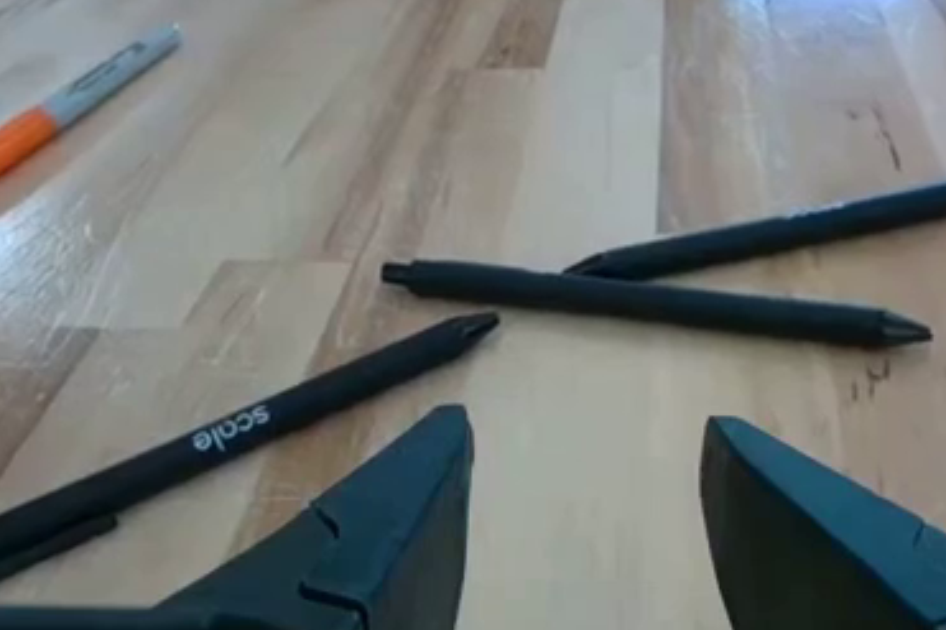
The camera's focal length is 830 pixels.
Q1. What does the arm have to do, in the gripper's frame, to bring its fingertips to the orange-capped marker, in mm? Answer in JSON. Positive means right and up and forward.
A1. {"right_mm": -202, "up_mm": 12, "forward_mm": 234}

